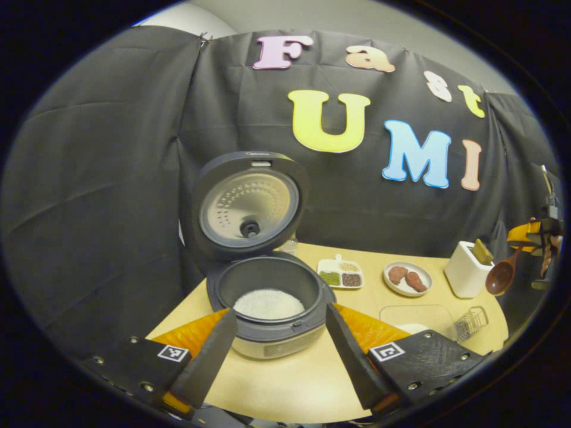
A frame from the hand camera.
> What's the depth of point (153, 317) in this frame? In cm, please.
61.3 centimetres, roughly.
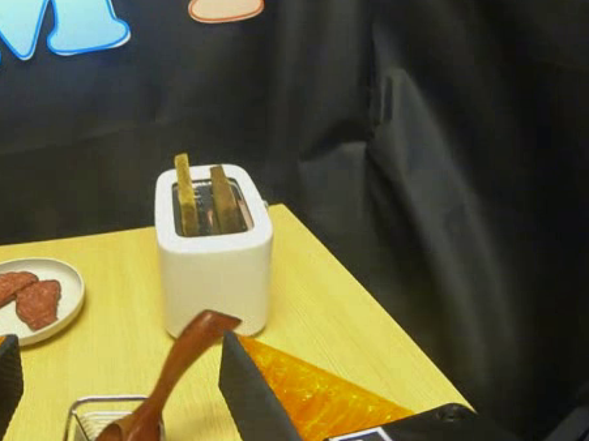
> What's the depth of point (423, 236) in this frame? In cm, please.
90.4 centimetres, roughly.
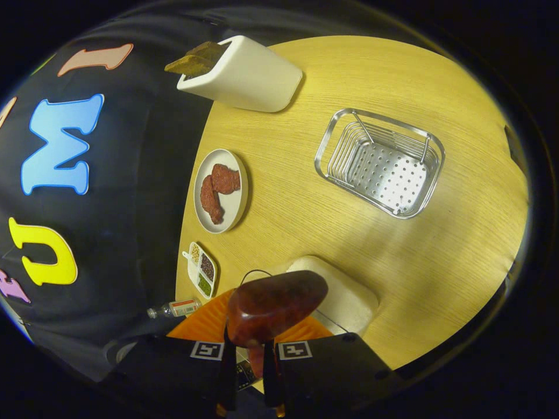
> What's the depth of point (283, 269) in this frame? In cm, please.
31.5 centimetres, roughly.
